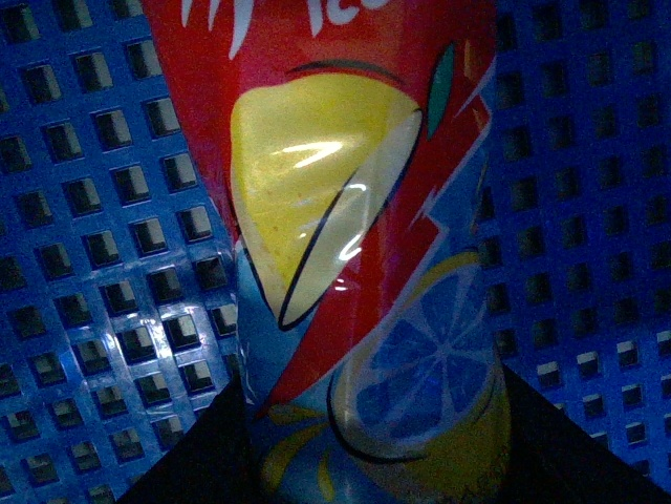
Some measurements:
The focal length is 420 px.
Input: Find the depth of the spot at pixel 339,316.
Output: 6.3 centimetres
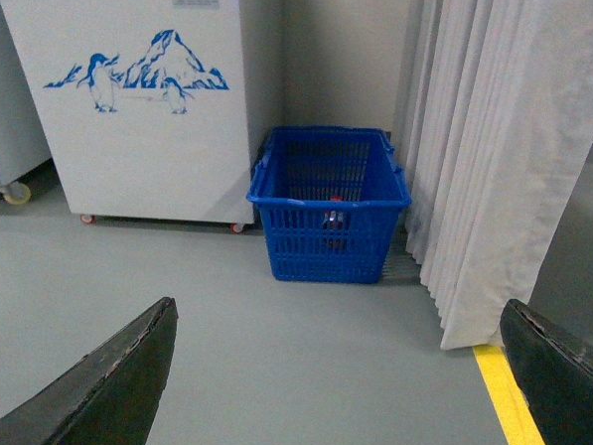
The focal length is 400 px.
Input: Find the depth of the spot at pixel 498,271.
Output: 65.0 centimetres
